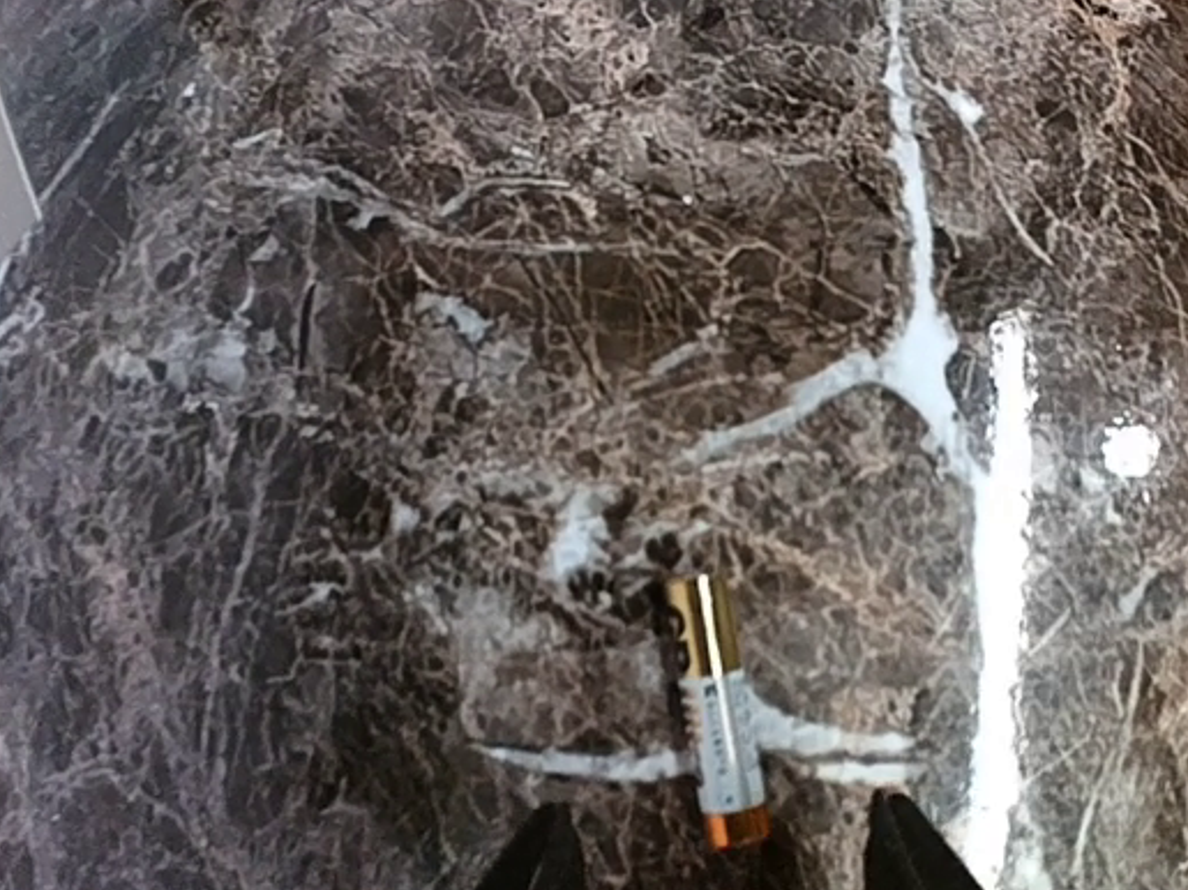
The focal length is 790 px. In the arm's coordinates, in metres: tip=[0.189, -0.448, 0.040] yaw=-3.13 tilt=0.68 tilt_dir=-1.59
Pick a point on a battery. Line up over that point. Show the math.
Battery: at (697, 602)
Going straight down, the gripper lands at: (723, 798)
Error right in the picture ≈ -0.004 m
Error up in the picture ≈ 0.031 m
Picture right, in the arm's axes = (cos(yaw), sin(yaw)) = (cos(-3.13), sin(-3.13)) = (-1.000, -0.012)
Picture up, in the arm's axes = (-sin(yaw), cos(yaw)) = (0.012, -1.000)
Move = error right · picture right + error up · picture up = -0.004 · (-1.000, -0.012) + 0.031 · (0.012, -1.000) = (0.004, -0.031) m
Target = tip + move = (0.189, -0.448) + (0.004, -0.031) = (0.193, -0.479) m
Distance to move = √(0.004² + (-0.031)²) = 0.031 m
Lined up before moving (within 0.02 m)? 0.031 ≥ 0.02, so no
